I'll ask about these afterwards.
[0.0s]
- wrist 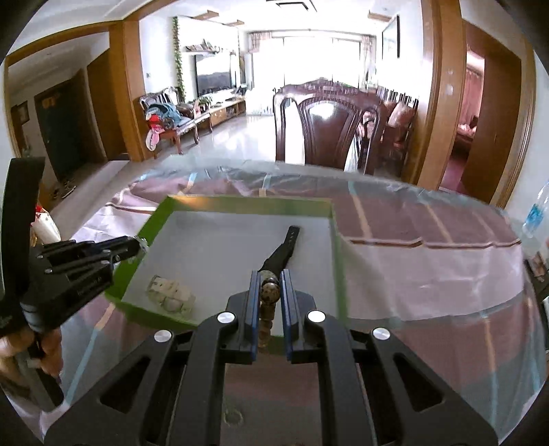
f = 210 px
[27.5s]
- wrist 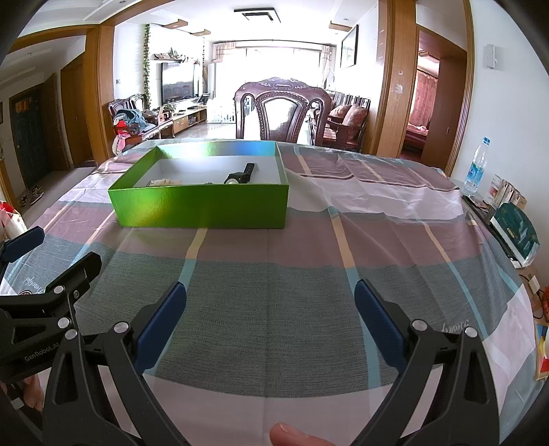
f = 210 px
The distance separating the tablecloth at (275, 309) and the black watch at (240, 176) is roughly 251 mm.
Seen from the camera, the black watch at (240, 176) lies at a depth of 378 mm.
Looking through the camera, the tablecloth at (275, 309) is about 210 mm away.
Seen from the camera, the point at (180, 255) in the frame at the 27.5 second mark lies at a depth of 261 mm.
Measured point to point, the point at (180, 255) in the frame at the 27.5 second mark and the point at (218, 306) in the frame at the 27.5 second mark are 96 mm apart.
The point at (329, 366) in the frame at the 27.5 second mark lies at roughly 159 mm from the camera.
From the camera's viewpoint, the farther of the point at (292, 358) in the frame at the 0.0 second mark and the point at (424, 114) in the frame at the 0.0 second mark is the point at (424, 114) in the frame at the 0.0 second mark.
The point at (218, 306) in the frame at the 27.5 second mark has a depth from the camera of 208 mm.
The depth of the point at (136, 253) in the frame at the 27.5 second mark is 254 mm.
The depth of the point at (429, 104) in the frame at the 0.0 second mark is 1293 mm.
